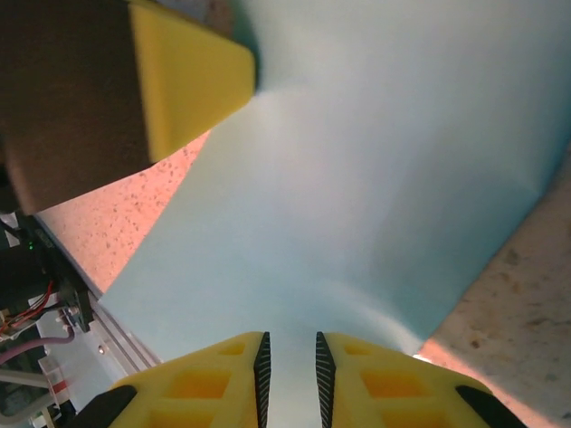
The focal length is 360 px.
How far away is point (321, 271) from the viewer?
116 millimetres

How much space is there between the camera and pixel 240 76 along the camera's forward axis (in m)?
0.101

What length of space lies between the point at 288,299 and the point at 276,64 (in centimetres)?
8.1

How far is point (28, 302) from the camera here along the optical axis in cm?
39.2

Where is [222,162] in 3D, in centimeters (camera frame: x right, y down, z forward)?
(-2.4, -2.0, 13.5)

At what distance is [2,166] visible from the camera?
8.1cm

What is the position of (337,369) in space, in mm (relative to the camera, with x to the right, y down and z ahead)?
(10, 30, 68)

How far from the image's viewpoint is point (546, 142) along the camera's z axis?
0.213 feet

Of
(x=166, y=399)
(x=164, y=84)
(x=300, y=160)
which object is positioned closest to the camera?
(x=166, y=399)

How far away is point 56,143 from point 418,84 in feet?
0.267

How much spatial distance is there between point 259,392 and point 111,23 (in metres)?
0.085

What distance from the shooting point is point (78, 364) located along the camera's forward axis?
21.81 inches

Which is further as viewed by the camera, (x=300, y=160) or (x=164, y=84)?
(x=300, y=160)

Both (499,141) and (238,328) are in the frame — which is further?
(238,328)

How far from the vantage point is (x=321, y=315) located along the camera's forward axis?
0.123m

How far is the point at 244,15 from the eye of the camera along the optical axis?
0.106 m

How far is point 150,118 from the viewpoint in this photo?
83mm

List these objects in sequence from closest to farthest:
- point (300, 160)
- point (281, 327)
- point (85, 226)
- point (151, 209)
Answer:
1. point (300, 160)
2. point (281, 327)
3. point (151, 209)
4. point (85, 226)

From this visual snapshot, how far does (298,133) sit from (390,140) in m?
0.030

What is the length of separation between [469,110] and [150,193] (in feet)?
0.518

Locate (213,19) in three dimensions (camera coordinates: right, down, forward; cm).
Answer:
(-2.4, -6.3, 11.5)

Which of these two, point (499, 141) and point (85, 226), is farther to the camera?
point (85, 226)

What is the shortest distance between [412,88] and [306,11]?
3.5cm
